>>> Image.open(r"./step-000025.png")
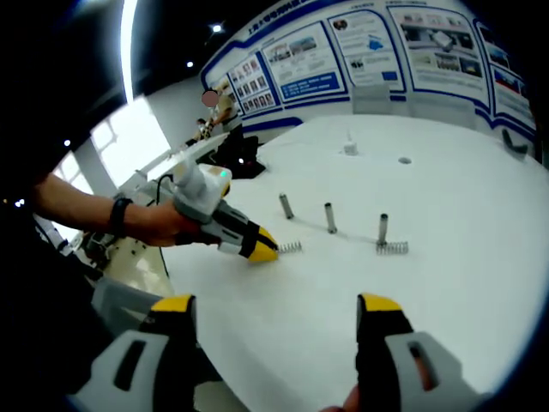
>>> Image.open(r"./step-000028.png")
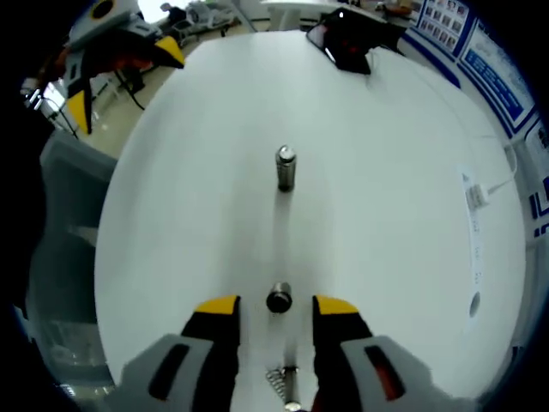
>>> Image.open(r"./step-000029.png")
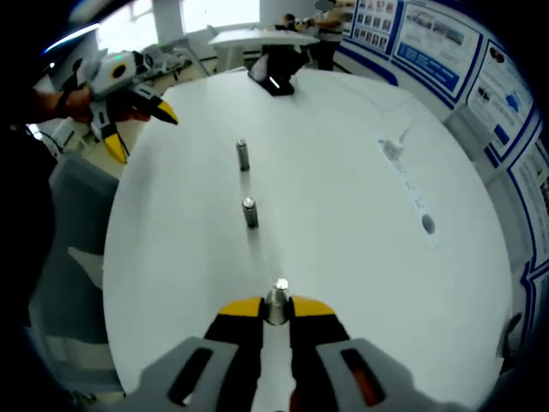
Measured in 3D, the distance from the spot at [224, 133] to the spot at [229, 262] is 0.26 m.
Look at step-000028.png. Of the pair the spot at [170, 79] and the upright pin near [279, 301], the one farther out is the spot at [170, 79].
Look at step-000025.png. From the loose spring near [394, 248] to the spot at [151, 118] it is 4.72 m.
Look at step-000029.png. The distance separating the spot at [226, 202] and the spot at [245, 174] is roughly 0.06 m.
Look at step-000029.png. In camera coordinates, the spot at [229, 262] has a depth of 0.22 m.
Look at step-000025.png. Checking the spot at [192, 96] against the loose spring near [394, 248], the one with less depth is the loose spring near [394, 248].
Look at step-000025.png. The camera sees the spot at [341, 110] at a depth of 2.00 m.
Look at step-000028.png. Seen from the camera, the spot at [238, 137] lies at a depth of 0.20 m.
